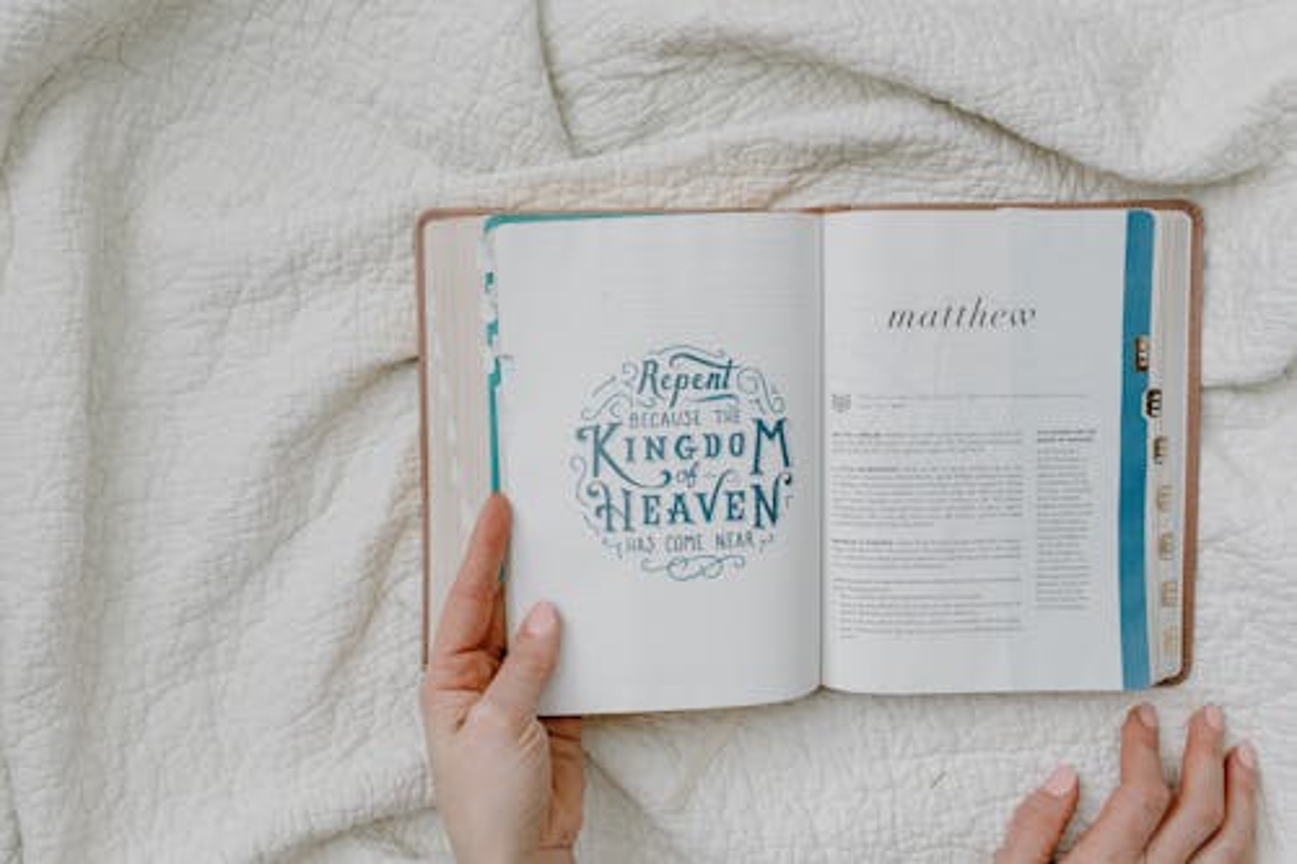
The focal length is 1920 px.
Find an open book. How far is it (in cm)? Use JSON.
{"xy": [823, 444], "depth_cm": 87.7}
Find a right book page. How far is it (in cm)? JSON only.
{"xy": [984, 452], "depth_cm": 88.0}
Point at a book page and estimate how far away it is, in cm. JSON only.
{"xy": [662, 452], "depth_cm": 85.6}
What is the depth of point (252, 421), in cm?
89.3
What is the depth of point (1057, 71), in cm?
88.1
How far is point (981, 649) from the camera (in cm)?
89.0
